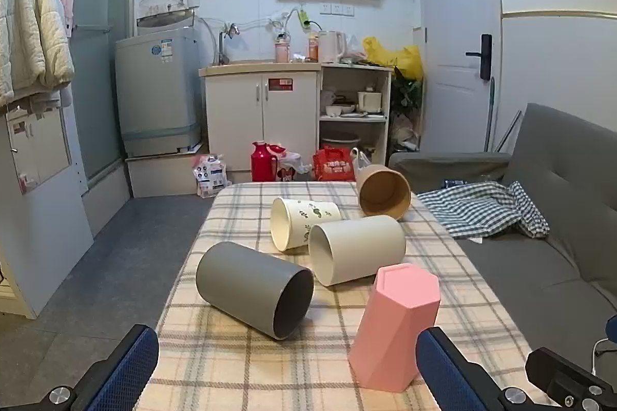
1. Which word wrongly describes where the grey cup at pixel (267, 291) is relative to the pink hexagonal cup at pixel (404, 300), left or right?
right
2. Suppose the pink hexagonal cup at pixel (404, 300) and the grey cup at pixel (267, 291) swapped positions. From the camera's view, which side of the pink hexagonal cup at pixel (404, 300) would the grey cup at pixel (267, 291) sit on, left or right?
right
